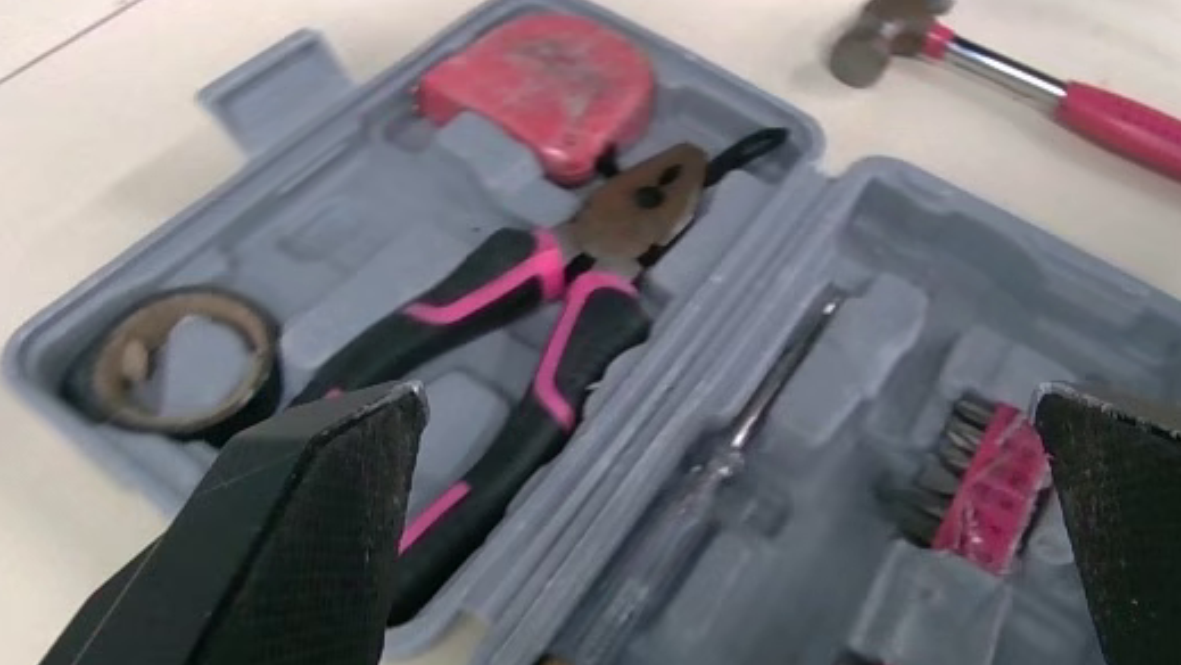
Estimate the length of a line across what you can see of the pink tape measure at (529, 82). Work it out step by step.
Real size ≈ 6.2 cm
Edges: (458, 52), (643, 130)
Apparent size = sqrt((643 - 458)^2 + (130 - 52)^2) = 201 px
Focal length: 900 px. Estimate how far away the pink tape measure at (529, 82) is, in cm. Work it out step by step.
Distance = focal length * real size / apparent size = 900 * 6.2 / 201 = 27.8 cm
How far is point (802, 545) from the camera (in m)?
0.209
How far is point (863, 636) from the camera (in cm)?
19.4
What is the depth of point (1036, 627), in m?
0.205
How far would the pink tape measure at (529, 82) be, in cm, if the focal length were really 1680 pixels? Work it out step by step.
Distance = focal length * real size / apparent size = 1680 * 6.2 / 201 = 51.8 cm
